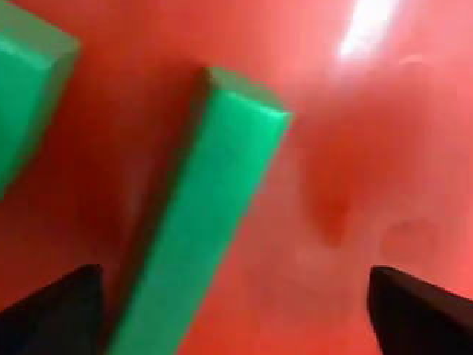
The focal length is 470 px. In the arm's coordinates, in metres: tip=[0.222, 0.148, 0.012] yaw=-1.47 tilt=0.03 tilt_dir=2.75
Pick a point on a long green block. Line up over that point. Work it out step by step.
Long green block: pixel (179, 265)
Where the gripper would land: (232, 249)
Error right in the picture ≈ -0.013 m
Error up in the picture ≈ 0.013 m (measured parallel to the ground, though from here the point appears below the landing spot)
Picture right, in the arm's axes = (cos(yaw), sin(yaw)) = (cos(-1.47), sin(-1.47)) = (0.101, -0.995)
Picture up, in the arm's axes = (-sin(yaw), cos(yaw)) = (0.995, 0.101)
Move = error right · picture right + error up · picture up = -0.013 · (0.101, -0.995) + 0.013 · (0.995, 0.101) = (0.012, 0.014) m
Target = tip + move = (0.222, 0.148) + (0.012, 0.014) = (0.234, 0.162) m
Distance to move = √(0.012² + 0.014²) = 0.018 m
Lined up before the move (within 0.02 m)? 0.018 < 0.02, so yes
